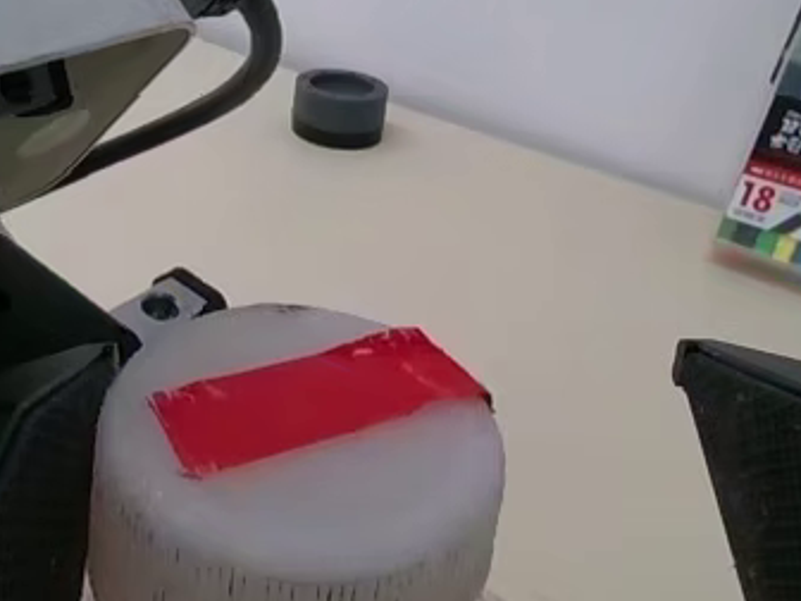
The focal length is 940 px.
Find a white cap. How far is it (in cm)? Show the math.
Pixel: (282, 595)
Edges: (94, 503), (493, 539)
Size in pixels = √((493 − 94)² + (539 − 503)²) = 401 px
Real size ≈ 3.8 cm
Depth = focal length × real size ÷ size in pixels = 940 × 3.8 ÷ 401 = 8.9 cm
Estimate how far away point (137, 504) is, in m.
0.085
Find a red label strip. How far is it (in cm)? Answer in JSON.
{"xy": [225, 423], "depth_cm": 9.2}
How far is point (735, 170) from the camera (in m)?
0.600
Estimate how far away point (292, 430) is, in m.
0.093
